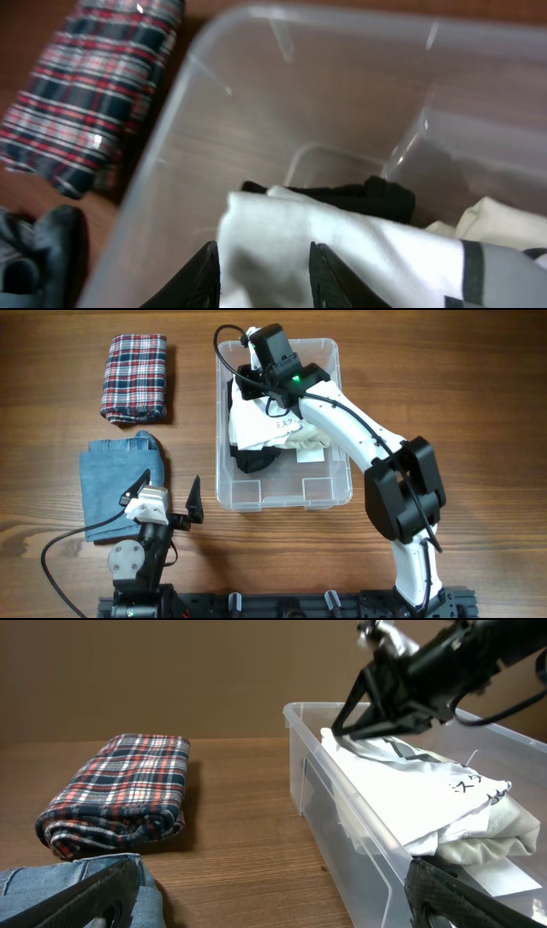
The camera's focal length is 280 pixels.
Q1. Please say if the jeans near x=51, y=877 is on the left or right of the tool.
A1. Left.

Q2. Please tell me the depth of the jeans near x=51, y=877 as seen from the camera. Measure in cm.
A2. 20.9 centimetres.

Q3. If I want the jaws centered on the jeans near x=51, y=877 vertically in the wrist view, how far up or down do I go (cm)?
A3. 8.9 centimetres down.

